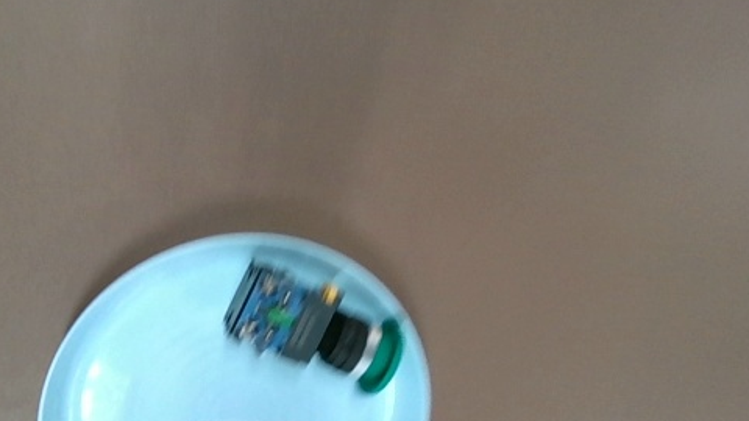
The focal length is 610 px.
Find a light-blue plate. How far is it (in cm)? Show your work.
Pixel: (145, 368)
Edge pixels: (43, 398), (427, 375)
Span in pixels = sqrt((427 - 43)^2 + (398 - 375)^2) = 385 px
Actual span: about 17.9 cm
Depth = focal length * actual span / span in pixels = 610 * 17.9 / 385 = 28.4 cm
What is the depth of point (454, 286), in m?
0.311
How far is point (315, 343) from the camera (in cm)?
26.7
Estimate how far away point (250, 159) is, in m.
0.275
